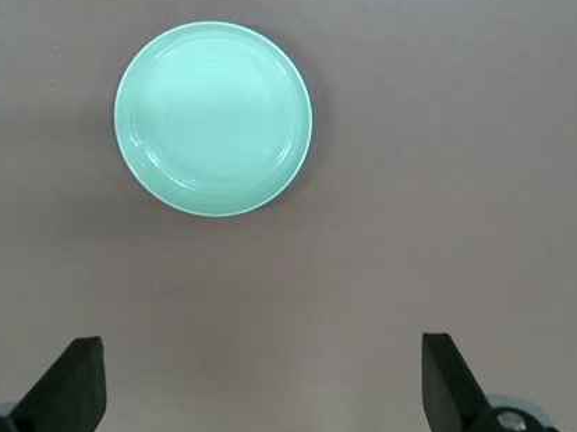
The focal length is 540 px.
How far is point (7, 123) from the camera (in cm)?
56.7
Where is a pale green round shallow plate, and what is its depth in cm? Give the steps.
Pixel: (213, 117)
Endpoints: (142, 48), (283, 189)
Span in pixels = sqrt((283 - 142)^2 + (189 - 48)^2) = 199 px
Physical span: about 19.8 cm
Distance = focal length * physical span / span in pixels = 540 * 19.8 / 199 = 53.7 cm
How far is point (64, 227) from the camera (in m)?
0.59
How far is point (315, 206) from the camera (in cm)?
58.2
